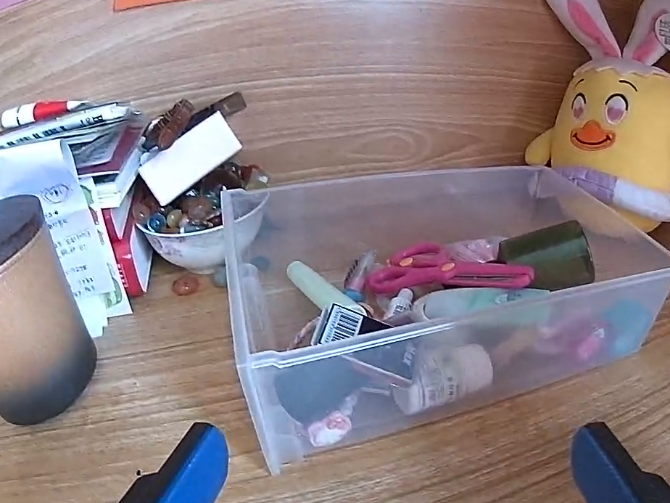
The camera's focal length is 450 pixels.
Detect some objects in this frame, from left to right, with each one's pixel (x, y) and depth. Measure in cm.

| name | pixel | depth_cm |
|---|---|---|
| red book | [133, 255] | 26.9 |
| white box | [168, 173] | 27.1 |
| white bowl | [201, 252] | 29.3 |
| pink scissors | [422, 264] | 30.1 |

